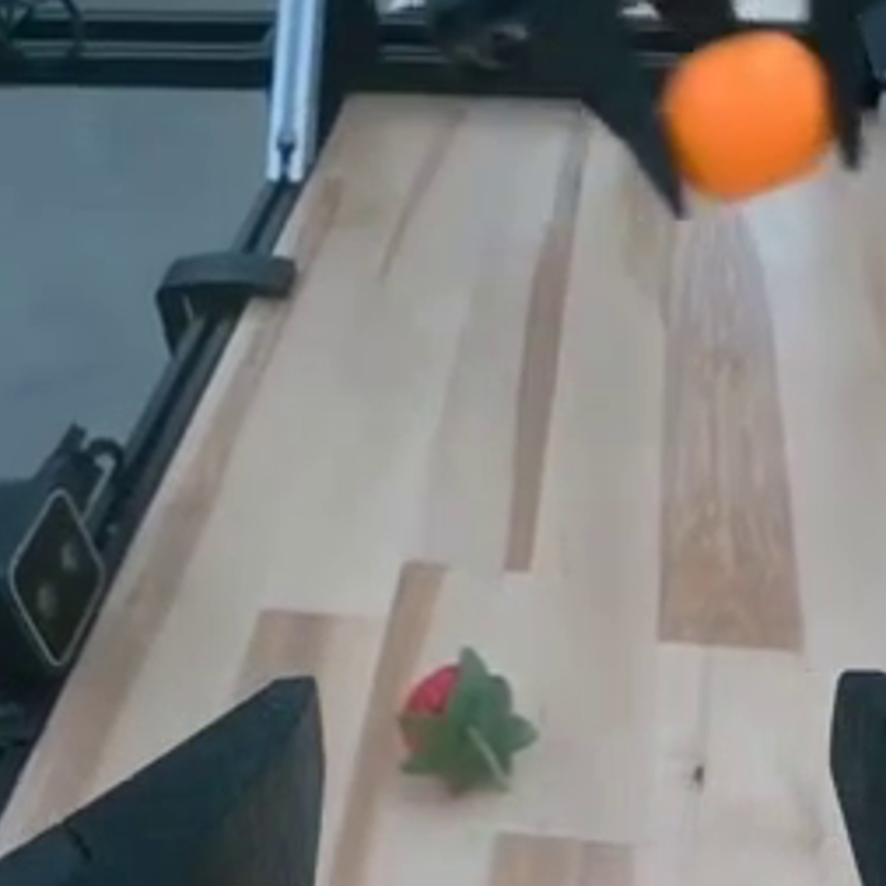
Question: If you convert top-origin pixel y to y-up coordinates using y' = height - y, which has the larger y', the strawberry at (464, 730) or the orange ball?
Answer: The orange ball.

Question: If the strawberry at (464, 730) had been mistakenly moved to exactly where the orange ball is, which way would it need to go back in the image, left or right?
Answer: Left.

Question: If the arm picks up the strawberry at (464, 730) and sets it down on the orange ball, is its sideways motion in the image rightward?
Answer: Yes.

Question: In a NumPy image array indexed as img[row, col] with row 0 at the top, is the row index of the strawberry at (464, 730) larger than that of the orange ball?
Answer: Yes.

